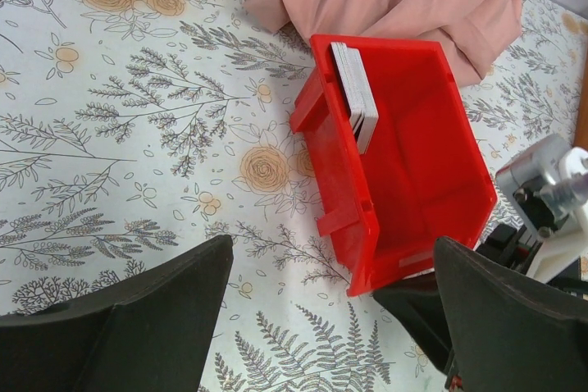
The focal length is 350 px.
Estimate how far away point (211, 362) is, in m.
0.230
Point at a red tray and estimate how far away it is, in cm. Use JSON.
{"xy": [416, 162], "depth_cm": 33.0}
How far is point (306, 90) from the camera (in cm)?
26.4
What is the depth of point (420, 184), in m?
0.331
